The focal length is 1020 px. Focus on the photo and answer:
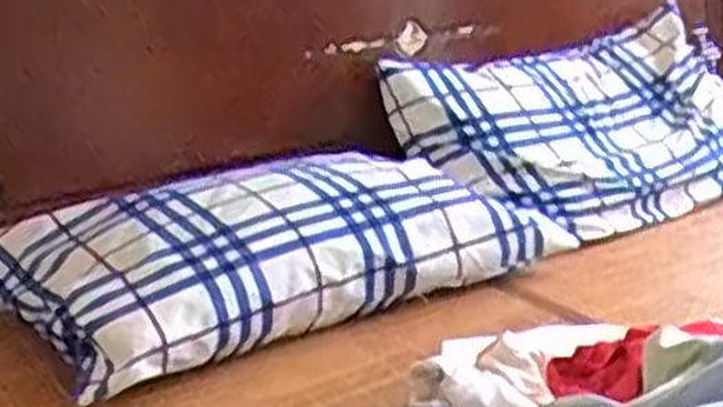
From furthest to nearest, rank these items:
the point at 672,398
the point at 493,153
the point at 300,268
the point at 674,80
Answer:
the point at 674,80 > the point at 493,153 > the point at 300,268 > the point at 672,398

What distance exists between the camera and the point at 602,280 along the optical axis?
1326 millimetres

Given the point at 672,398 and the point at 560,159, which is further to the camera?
the point at 560,159

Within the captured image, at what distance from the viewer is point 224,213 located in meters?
1.172

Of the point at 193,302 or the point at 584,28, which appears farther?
the point at 584,28

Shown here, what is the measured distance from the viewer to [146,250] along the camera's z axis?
1112 millimetres

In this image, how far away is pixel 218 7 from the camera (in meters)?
1.352

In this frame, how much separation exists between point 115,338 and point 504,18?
3.105 ft

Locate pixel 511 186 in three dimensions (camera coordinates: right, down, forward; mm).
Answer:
(212, -23, 1434)

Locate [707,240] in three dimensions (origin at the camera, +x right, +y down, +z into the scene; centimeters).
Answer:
(47.6, 5.1, 138.6)

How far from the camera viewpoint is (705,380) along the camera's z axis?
0.775 metres

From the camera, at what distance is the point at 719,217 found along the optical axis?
147.7cm

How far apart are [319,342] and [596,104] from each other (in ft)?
2.341

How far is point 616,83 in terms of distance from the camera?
1.653 m

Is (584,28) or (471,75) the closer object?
(471,75)

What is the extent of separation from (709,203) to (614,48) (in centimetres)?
34.7

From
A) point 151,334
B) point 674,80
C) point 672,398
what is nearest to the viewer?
point 672,398

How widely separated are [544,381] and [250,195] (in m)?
0.429

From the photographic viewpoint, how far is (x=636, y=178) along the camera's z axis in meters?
1.499

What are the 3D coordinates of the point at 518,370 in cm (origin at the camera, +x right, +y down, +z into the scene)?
(15.0, 15.9, 96.7)

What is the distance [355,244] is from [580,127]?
1.768 feet

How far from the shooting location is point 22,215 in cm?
127.6

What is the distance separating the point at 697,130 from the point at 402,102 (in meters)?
0.479
